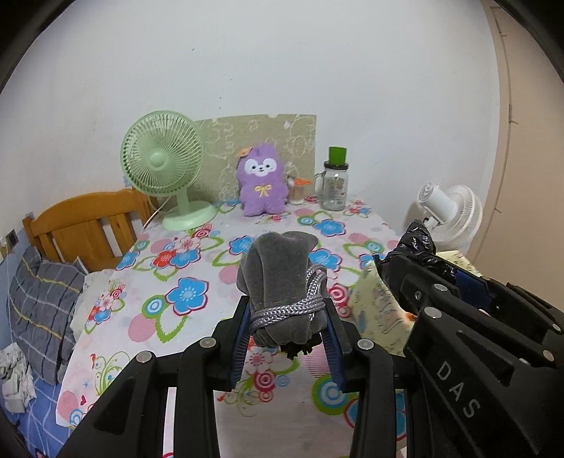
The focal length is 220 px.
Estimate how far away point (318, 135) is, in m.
0.640
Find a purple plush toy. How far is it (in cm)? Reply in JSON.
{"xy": [261, 167], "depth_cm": 58.7}
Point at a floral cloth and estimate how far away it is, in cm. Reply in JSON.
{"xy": [169, 291], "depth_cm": 35.7}
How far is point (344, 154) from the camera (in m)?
0.556
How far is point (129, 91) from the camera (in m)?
0.437
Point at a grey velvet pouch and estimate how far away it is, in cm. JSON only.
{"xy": [271, 276], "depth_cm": 9.0}
